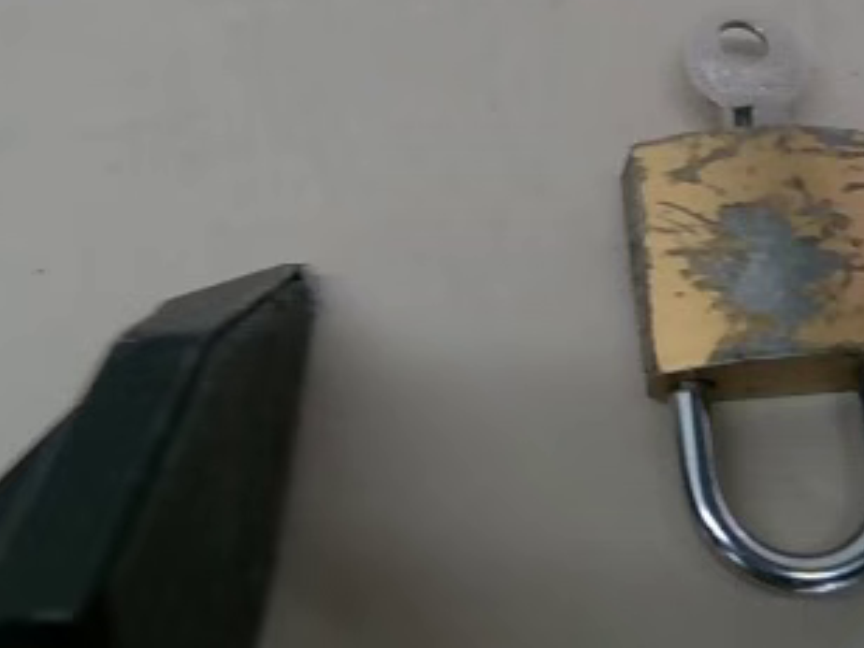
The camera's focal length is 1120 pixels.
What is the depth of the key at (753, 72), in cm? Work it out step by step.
Actual span: about 1.2 cm
Edges: (688, 67), (802, 77)
Apparent span = sqrt((802 - 688)^2 + (77 - 67)^2) = 114 px
Distance = focal length * actual span / apparent span = 1120 * 1.2 / 114 = 11.8 cm
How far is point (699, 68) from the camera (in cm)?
11.5
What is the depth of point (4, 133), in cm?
11.5
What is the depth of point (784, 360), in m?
0.096
